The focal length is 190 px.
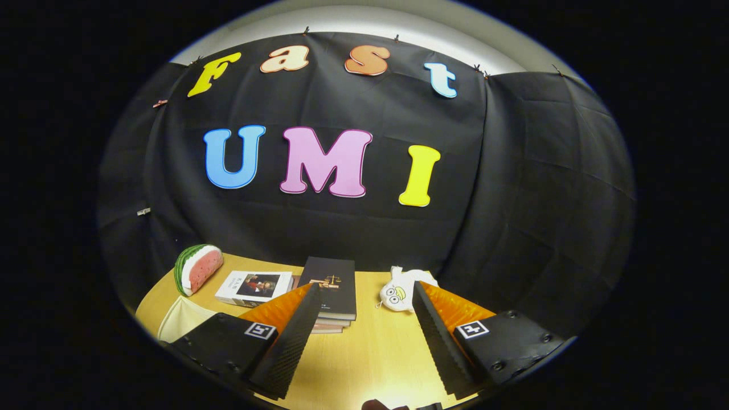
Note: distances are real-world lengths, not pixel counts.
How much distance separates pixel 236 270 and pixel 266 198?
381 millimetres

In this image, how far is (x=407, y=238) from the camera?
2.877 feet

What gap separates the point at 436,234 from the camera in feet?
2.96

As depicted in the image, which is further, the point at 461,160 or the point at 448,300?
the point at 461,160

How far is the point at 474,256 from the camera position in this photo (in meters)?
0.87

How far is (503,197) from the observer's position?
755 mm

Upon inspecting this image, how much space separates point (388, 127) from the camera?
0.70 m

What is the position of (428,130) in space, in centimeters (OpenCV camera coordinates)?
(26.0, -42.1, 73.0)

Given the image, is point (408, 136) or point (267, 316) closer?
point (267, 316)

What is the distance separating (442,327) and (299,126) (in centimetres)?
79.0

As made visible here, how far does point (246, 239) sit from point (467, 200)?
3.682 feet

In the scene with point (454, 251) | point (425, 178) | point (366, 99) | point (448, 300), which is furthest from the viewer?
point (454, 251)

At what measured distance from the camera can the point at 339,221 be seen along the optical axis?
78.8 cm

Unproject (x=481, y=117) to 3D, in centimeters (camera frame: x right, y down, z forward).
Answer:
(60.7, -59.1, 75.2)

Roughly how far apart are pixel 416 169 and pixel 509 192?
0.50 metres

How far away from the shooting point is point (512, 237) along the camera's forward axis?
0.70 metres

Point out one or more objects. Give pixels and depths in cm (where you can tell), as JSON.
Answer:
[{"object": "wooden table", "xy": [375, 353]}, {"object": "watermelon-slice toy", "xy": [196, 267]}, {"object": "white book", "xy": [253, 287], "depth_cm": 46.1}, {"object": "white plush toy", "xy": [401, 293], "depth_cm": 51.9}]

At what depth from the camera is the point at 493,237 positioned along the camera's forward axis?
0.79 m
